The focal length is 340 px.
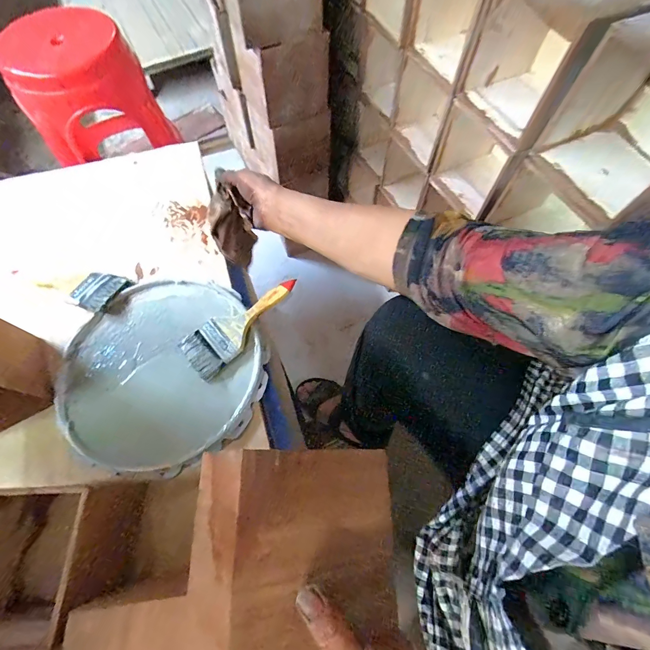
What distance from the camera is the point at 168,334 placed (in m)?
0.53

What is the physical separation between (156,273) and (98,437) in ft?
0.88

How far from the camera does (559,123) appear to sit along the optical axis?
1.212ft

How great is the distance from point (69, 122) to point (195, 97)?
2.467 ft

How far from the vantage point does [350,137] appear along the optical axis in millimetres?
697

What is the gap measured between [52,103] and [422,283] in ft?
3.35

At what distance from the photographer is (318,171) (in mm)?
804

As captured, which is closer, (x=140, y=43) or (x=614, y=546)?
(x=614, y=546)

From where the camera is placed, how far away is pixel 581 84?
32.8cm

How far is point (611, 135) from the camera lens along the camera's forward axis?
0.39 metres

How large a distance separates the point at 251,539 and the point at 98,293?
1.562 ft

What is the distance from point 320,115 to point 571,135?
0.45m

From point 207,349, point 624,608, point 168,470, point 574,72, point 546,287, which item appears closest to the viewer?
point 624,608

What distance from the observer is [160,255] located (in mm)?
592

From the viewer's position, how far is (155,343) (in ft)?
1.71

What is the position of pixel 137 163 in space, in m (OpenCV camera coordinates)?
(-0.382, -0.329, 0.687)

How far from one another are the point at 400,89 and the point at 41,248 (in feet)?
2.21

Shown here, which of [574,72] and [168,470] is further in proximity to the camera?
[168,470]

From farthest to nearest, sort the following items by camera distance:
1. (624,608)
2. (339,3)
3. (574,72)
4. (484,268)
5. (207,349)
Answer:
(339,3) > (207,349) > (574,72) > (484,268) > (624,608)

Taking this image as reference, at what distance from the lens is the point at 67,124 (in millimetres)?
849

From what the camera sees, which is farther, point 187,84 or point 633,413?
point 187,84

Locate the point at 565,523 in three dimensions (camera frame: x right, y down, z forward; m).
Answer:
(0.152, 0.126, 0.214)

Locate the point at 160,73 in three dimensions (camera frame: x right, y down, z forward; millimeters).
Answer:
(-683, -1045, 1397)
